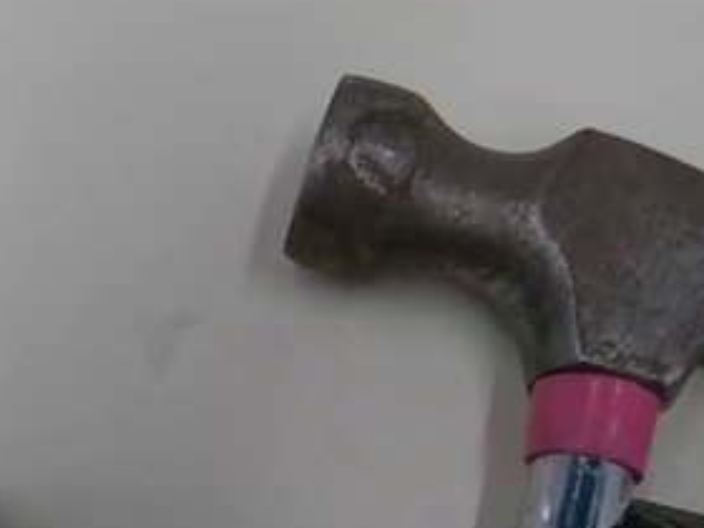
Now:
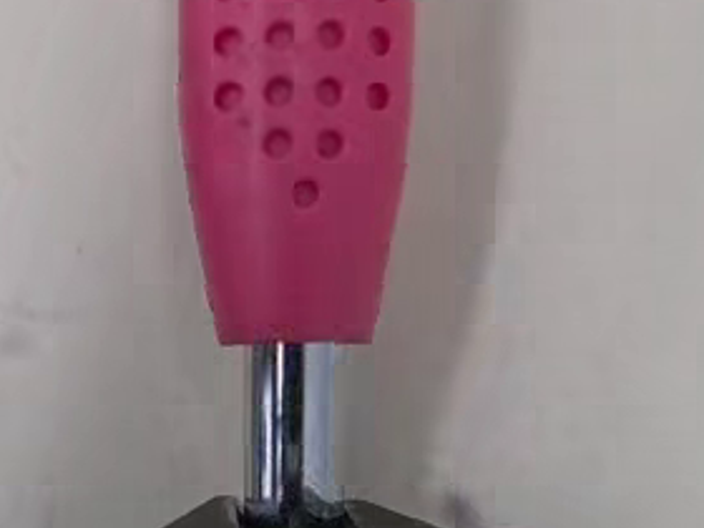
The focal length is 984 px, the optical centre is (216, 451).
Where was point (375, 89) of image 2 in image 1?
moved
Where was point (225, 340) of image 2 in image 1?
moved
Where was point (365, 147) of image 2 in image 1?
moved
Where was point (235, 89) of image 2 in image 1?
moved
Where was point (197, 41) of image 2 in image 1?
moved
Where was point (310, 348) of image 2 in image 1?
moved
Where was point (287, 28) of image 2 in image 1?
moved
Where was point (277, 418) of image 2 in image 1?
moved
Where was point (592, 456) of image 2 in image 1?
out of view
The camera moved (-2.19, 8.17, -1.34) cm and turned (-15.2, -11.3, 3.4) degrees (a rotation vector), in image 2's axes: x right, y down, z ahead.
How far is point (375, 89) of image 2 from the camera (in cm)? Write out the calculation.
Same point in image 1: it moved, so can't triangulate
Depth ≈ 9.1 cm
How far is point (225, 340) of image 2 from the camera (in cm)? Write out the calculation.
Same point in image 1: it moved, so can't triangulate
Depth ≈ 9.8 cm
